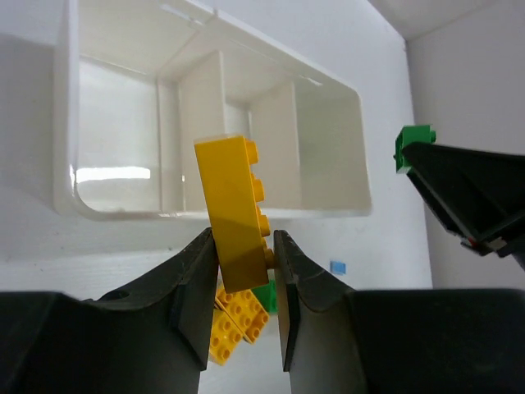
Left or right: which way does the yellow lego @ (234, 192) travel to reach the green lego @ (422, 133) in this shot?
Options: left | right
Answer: right
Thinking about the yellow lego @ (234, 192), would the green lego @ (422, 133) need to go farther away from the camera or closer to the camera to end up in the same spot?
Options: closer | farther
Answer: closer
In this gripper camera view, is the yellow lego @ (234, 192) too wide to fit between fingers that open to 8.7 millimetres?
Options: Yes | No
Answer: Yes
